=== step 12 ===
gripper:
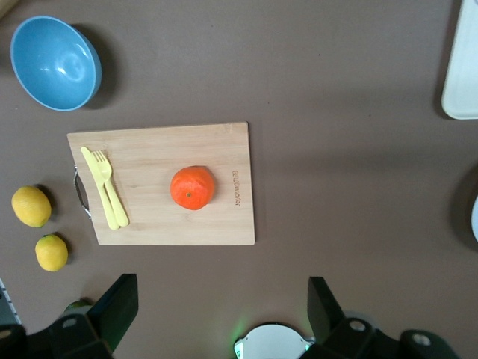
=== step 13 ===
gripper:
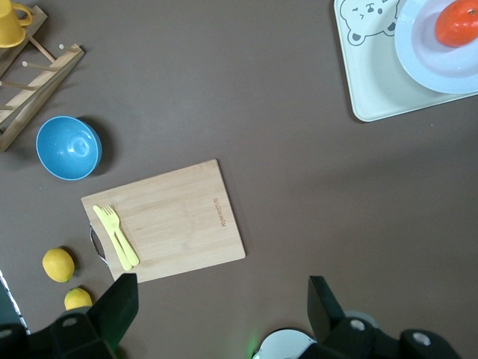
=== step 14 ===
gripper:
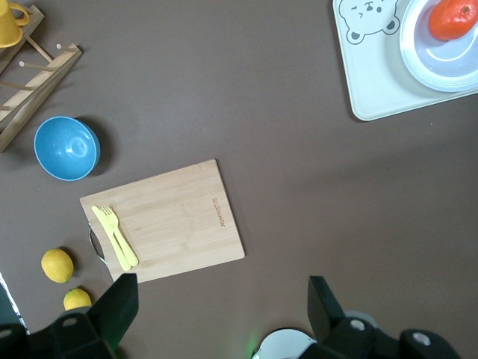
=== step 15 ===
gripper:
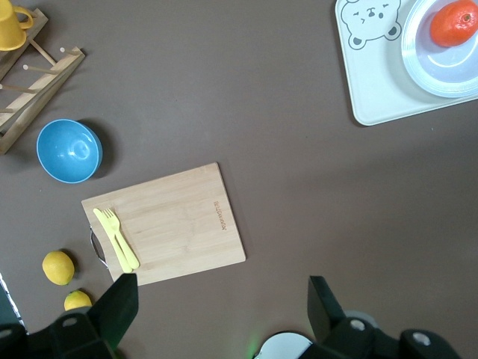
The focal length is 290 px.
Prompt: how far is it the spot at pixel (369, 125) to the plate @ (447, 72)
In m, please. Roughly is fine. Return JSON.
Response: {"result_m": 0.18}

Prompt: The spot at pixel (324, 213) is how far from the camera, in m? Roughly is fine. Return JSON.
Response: {"result_m": 0.65}

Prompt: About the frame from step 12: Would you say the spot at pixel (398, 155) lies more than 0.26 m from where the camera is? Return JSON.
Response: {"result": true}

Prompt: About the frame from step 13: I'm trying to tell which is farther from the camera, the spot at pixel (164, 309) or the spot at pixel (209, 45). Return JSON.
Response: {"result": "spot at pixel (164, 309)"}

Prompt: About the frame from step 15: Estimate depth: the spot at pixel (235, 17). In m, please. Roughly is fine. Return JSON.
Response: {"result_m": 0.58}

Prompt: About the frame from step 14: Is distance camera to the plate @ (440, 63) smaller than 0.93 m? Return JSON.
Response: {"result": true}

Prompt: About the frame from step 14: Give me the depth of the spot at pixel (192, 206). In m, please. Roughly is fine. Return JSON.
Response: {"result_m": 0.65}

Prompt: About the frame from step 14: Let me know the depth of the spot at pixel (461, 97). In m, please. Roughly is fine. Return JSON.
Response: {"result_m": 0.59}

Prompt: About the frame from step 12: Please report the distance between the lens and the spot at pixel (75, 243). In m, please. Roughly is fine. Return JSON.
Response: {"result_m": 0.63}

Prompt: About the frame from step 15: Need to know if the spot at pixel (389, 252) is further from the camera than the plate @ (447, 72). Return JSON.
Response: {"result": true}

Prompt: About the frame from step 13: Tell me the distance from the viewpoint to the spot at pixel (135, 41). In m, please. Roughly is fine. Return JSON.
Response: {"result_m": 0.60}

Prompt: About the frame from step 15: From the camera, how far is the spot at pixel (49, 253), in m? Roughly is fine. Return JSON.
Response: {"result_m": 0.68}

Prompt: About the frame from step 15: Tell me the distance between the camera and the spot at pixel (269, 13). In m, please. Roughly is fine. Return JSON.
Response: {"result_m": 0.58}

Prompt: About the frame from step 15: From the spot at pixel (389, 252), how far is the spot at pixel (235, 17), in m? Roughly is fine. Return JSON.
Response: {"result_m": 0.62}

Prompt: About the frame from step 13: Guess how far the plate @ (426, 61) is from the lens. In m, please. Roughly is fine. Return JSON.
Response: {"result_m": 0.58}

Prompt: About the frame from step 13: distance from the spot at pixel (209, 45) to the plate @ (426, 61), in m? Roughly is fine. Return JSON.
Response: {"result_m": 0.44}

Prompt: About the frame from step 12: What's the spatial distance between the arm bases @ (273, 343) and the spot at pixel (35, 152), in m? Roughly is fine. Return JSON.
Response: {"result_m": 0.62}

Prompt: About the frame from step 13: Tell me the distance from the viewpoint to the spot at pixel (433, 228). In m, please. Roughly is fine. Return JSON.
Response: {"result_m": 0.65}

